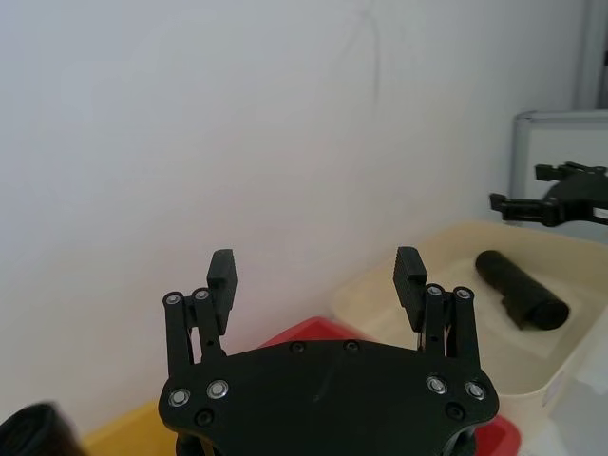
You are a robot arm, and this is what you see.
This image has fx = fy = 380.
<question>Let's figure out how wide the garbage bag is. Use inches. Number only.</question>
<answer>2.4</answer>
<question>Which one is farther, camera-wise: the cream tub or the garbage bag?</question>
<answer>cream tub</answer>
